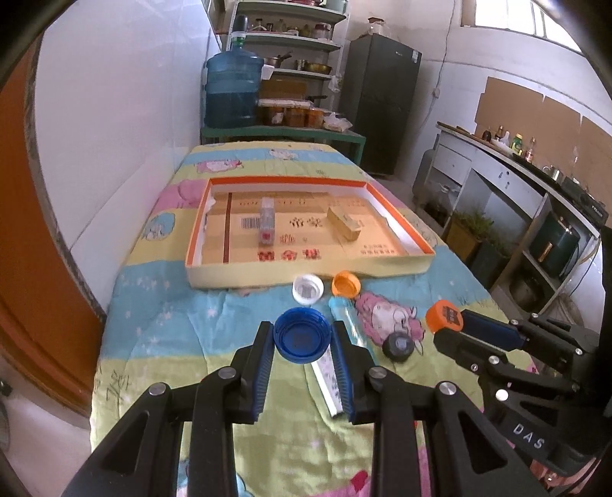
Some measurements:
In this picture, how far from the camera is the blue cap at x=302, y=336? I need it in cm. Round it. about 12 centimetres
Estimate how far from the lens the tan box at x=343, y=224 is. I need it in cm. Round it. about 32 centimetres
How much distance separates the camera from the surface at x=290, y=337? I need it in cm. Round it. about 12 centimetres
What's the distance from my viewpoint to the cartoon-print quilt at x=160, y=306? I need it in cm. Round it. about 20 centimetres
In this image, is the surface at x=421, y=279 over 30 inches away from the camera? no
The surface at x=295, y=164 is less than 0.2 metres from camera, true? no
